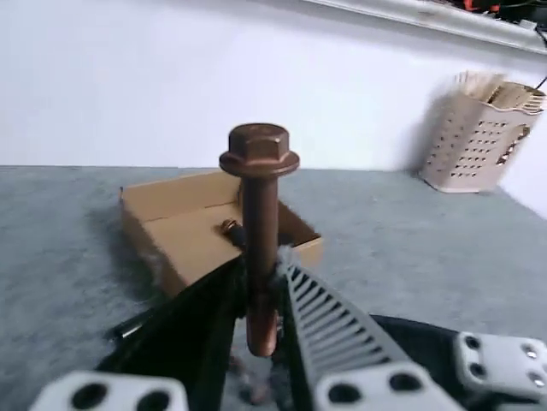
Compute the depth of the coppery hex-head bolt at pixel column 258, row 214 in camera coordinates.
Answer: 10.5 centimeters
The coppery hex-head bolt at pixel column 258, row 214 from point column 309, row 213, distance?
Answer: 41.8 centimeters
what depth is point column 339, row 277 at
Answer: 42.1 centimeters
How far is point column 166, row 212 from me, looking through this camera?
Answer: 43.3 centimeters
